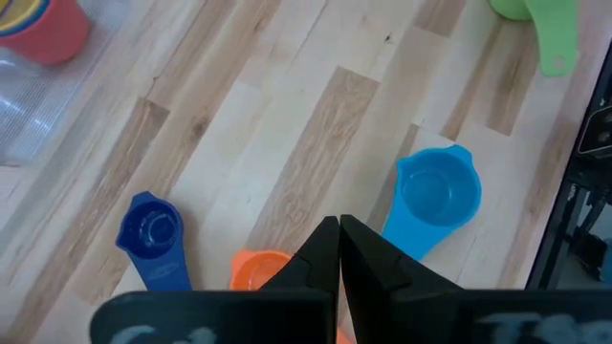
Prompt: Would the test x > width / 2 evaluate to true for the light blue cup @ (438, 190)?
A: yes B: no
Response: A

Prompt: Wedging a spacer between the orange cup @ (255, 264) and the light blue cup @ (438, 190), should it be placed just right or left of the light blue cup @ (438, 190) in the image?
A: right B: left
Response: B

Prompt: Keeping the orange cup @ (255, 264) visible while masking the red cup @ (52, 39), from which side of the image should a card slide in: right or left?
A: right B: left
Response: B

